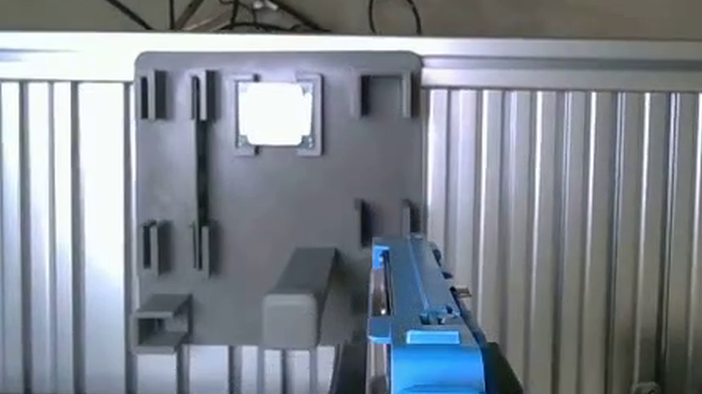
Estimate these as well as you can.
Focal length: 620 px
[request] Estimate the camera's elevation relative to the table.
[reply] 45.3 cm
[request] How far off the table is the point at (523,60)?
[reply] 0.0 cm
